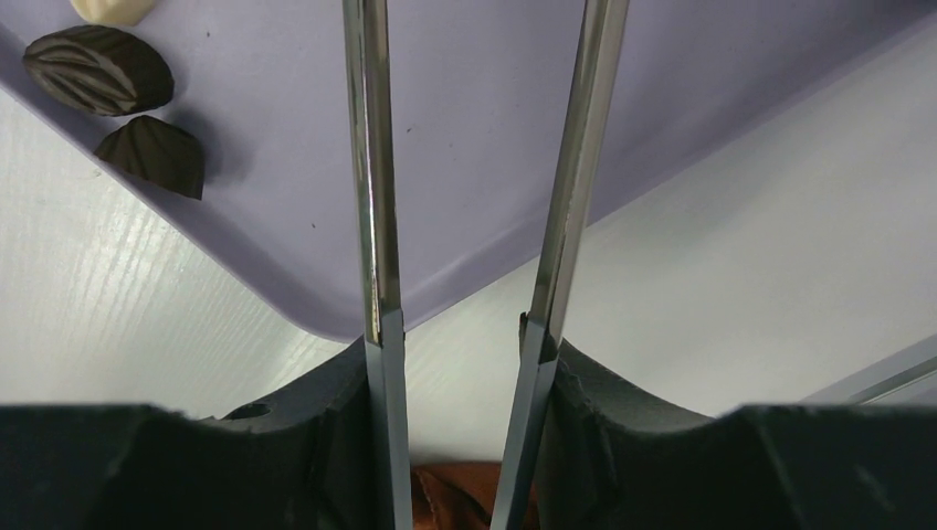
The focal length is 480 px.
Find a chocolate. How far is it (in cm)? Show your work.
Location: (92, 65)
Opposite edges: (87, 110), (112, 29)
Apparent size = sqrt((112 - 87)^2 + (110 - 29)^2) = 85 px
Real size ≈ 2.5 cm
Depth = focal length * real size / apparent size = 480 * 2.5 / 85 = 14.1 cm
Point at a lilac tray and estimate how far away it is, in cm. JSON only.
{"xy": [724, 57], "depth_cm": 12.6}
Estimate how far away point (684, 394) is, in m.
0.203
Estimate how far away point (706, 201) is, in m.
0.151
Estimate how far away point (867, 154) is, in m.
0.137
